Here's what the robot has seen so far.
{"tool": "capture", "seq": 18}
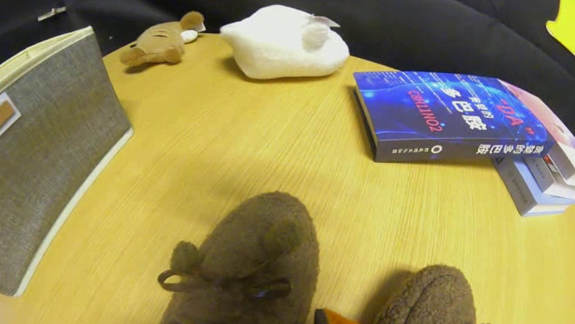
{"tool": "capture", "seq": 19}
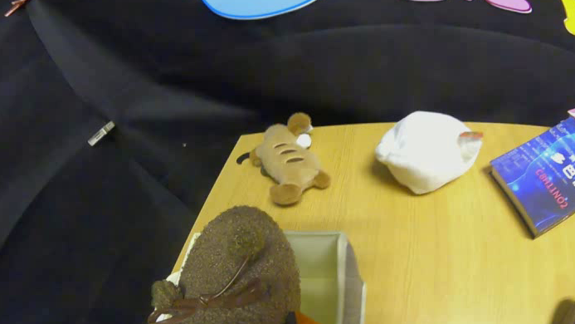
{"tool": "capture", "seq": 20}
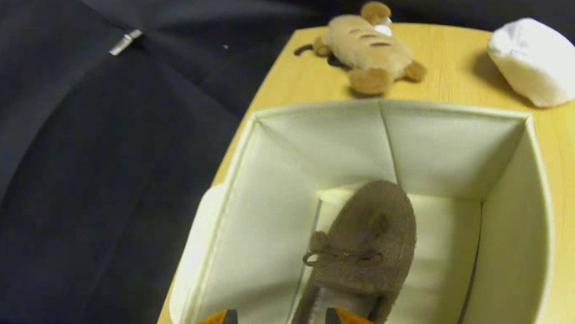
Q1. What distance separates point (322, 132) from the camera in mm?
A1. 186 mm.

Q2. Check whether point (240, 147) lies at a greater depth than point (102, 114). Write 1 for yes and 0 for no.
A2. 0

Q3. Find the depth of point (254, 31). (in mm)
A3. 671 mm.

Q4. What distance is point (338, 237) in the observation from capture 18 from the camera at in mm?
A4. 231 mm.

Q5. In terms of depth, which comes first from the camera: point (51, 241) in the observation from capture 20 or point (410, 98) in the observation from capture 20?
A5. Point (410, 98) in the observation from capture 20.

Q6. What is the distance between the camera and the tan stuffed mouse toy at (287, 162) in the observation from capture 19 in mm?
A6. 517 mm.

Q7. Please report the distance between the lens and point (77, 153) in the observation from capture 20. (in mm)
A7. 541 mm.

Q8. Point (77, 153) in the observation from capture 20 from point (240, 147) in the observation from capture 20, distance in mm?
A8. 608 mm.

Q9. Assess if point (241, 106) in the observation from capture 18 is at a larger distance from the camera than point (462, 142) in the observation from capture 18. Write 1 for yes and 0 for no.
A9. 1

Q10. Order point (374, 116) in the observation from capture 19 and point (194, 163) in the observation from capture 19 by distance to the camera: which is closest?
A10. Point (374, 116) in the observation from capture 19.

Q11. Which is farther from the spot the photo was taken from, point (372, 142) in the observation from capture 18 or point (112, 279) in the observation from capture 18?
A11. Point (372, 142) in the observation from capture 18.

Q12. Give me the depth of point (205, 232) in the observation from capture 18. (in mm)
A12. 224 mm.

